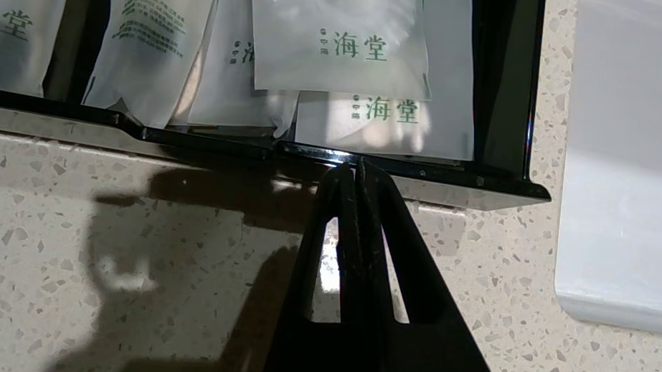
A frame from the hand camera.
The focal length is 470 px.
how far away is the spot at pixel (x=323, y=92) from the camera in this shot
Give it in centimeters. I'd estimate 17.2 cm.
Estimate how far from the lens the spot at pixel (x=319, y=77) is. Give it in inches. Somewhere near 6.2 in.
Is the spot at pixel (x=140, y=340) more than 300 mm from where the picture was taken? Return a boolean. false
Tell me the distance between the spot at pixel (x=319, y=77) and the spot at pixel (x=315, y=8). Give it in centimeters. roughly 2.4 cm
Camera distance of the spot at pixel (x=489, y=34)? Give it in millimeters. Close to 184 mm.
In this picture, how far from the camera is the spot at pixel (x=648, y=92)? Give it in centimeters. Somewhere near 39.8 cm.
